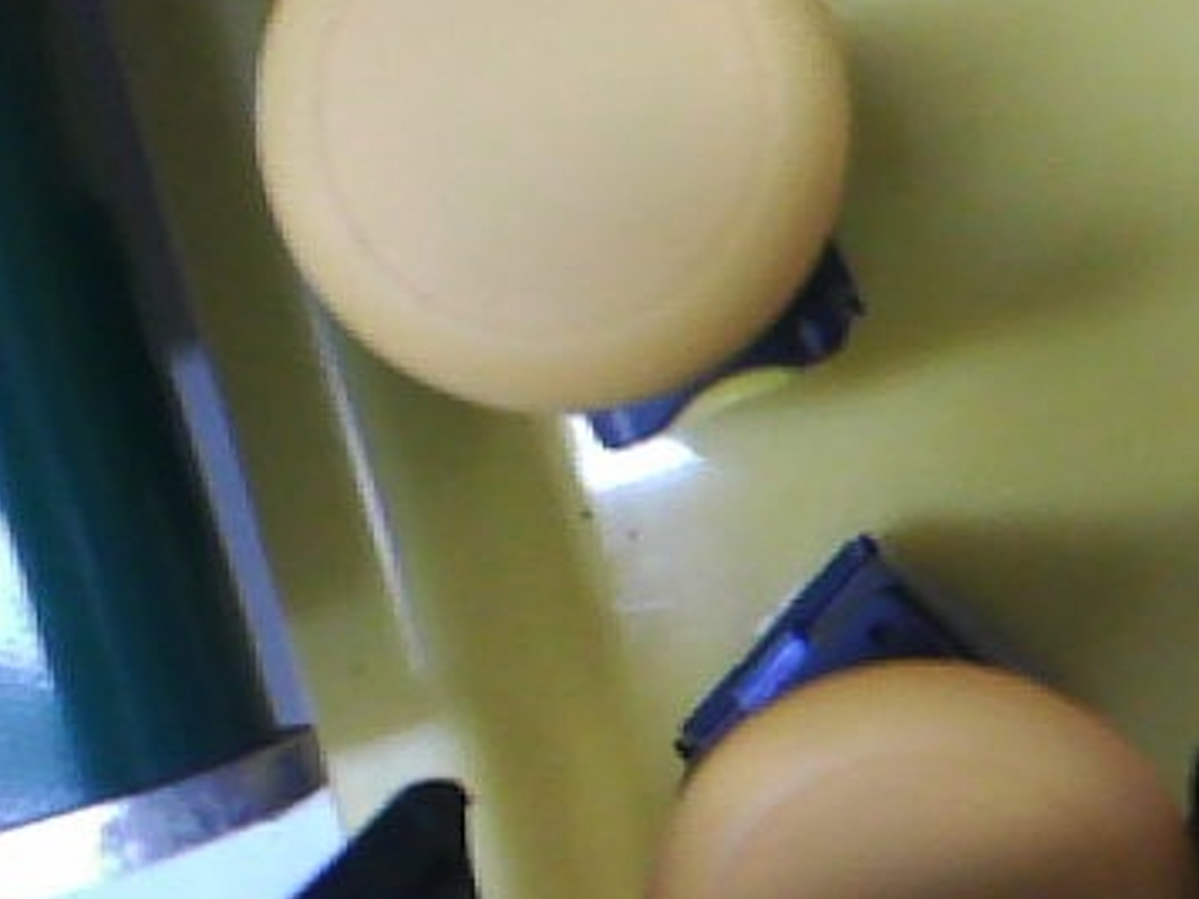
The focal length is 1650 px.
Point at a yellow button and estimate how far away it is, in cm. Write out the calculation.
Pixel: (550, 85)
Edge pixels: (261, 116), (847, 116)
Apparent size = 847 − 261 = 586 px
Real size ≈ 3.9 cm
Depth = focal length × real size / apparent size = 1650 × 3.9 / 586 = 11.0 cm
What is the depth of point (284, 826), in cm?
18.8
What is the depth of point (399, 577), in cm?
15.8
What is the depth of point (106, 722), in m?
0.116
